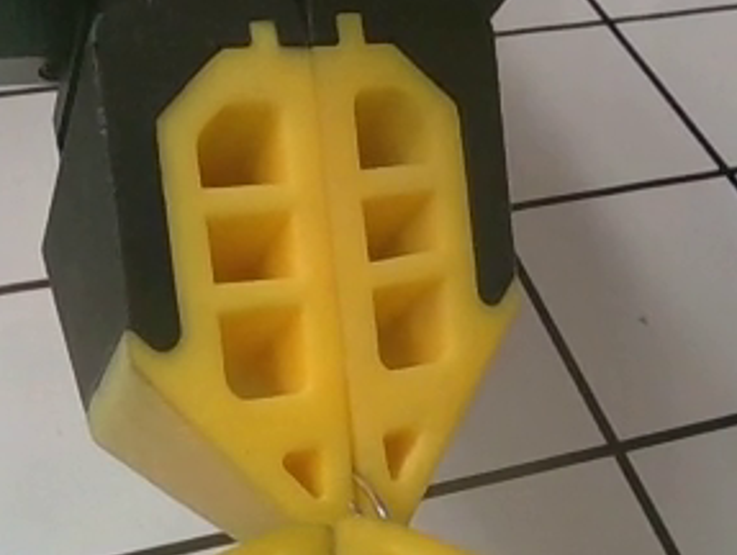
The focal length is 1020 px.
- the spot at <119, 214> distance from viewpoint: 11 centimetres
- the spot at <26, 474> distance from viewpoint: 28 centimetres
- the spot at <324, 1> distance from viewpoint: 12 centimetres
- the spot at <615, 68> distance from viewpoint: 43 centimetres
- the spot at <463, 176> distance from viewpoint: 13 centimetres
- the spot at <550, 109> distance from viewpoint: 41 centimetres
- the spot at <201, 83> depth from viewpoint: 11 centimetres
